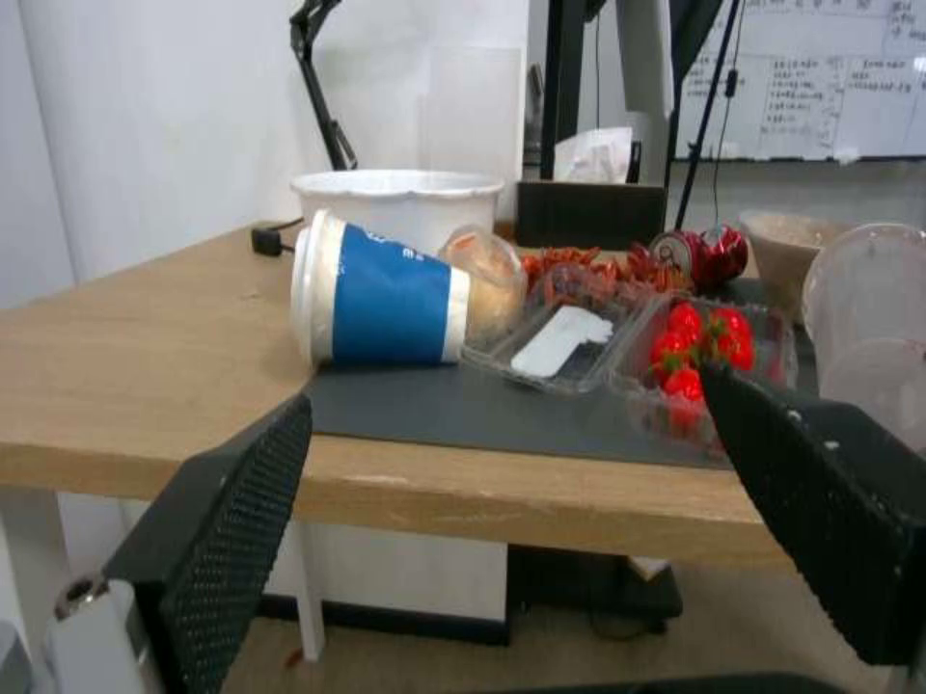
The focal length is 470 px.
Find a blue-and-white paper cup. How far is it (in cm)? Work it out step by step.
Pixel: (371, 302)
Endpoints: (291, 287), (469, 287)
Size in the image = 469 − 291 = 178 px
Actual size ≈ 11.9 cm
Depth = focal length × actual size / size in the image = 470 × 11.9 / 178 = 31.4 cm
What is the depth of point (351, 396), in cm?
30.0
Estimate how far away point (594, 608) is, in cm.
108.1
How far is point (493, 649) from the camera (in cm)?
105.8
